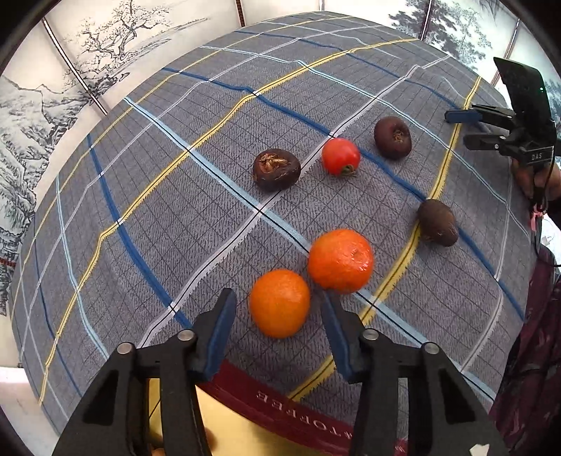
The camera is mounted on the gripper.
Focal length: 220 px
The spot occupied by the red tomato at (339, 154) is where the orange at (279, 296) needs to end up; what move in the camera's left/right, up/down and forward/back directions gets it there? No need to be exact. 45 millimetres right, then 94 millimetres up, then 35 millimetres forward
Does the orange at (279, 296) measure less than 20 millimetres in width? nope
